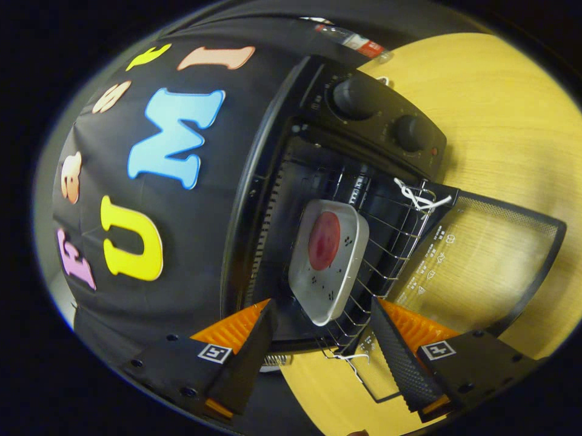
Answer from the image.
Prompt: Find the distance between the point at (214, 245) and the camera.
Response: 49.3 centimeters.

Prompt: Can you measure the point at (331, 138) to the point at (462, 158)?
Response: 15.5 centimeters.

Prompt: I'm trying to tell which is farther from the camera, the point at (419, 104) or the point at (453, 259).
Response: The point at (419, 104).

